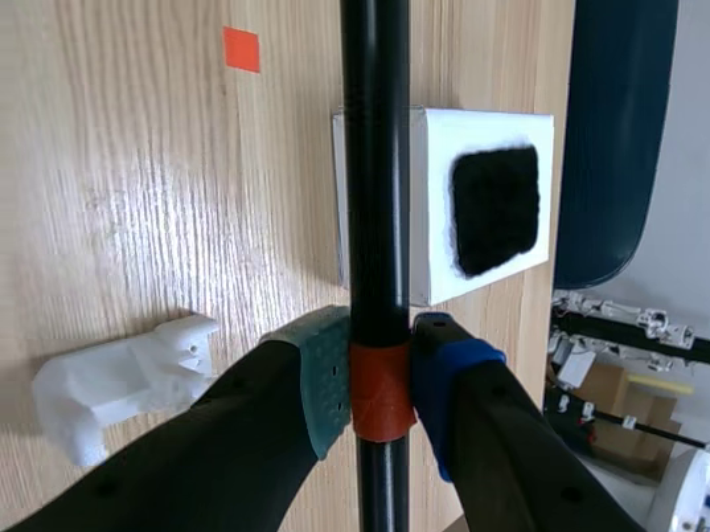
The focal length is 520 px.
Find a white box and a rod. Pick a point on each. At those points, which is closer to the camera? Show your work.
White box: pixel (444, 135), depth: about 29.1 cm
Rod: pixel (374, 25), depth: about 9.3 cm
Compare the depths: 9.3 < 29.1
Closer to the camera: rod
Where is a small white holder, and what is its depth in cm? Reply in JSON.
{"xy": [89, 389], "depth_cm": 22.7}
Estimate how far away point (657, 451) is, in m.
2.20
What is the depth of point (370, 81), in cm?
9.6
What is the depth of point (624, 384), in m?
1.96
